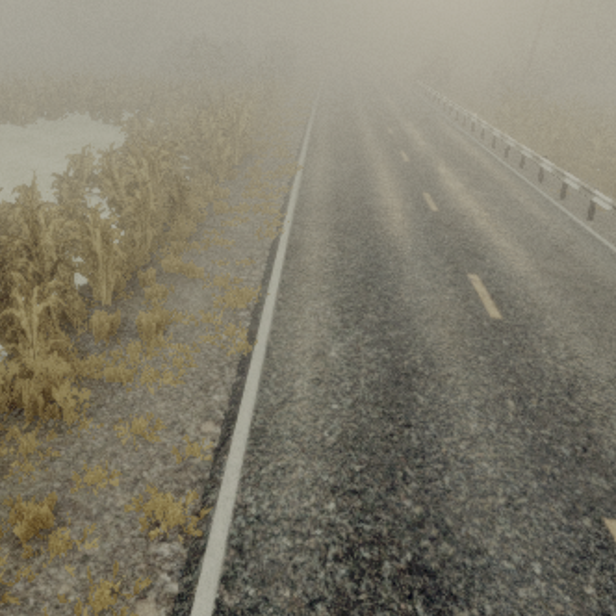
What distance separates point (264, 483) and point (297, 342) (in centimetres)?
286

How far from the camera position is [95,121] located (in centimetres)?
2738

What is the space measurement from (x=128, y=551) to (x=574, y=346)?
6829 mm

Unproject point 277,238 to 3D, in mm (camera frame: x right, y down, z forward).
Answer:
(-718, -1597, 13085)

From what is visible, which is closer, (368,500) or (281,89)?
(368,500)

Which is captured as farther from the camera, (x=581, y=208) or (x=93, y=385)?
(x=581, y=208)

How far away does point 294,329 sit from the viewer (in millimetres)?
9285

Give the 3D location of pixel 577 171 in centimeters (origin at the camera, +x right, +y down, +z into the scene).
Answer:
(938, -494, 2142)

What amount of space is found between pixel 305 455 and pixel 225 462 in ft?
2.82

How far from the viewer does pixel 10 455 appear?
6584mm

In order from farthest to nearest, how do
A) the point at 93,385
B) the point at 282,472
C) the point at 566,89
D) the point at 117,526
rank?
the point at 566,89 > the point at 93,385 > the point at 282,472 > the point at 117,526

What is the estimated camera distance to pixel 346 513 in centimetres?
611

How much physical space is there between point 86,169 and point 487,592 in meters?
14.5

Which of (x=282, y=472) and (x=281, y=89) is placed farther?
(x=281, y=89)

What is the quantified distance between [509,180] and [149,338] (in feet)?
46.6

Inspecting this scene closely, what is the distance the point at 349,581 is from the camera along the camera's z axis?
5448 millimetres

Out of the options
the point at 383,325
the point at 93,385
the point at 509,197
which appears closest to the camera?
the point at 93,385

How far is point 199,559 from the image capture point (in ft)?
18.3

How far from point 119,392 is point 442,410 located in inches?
159

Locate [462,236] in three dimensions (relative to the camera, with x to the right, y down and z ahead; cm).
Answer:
(338, -168, 1353)

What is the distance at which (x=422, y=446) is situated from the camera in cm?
703

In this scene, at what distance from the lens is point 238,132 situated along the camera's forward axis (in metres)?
19.0

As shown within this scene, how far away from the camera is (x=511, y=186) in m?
18.4
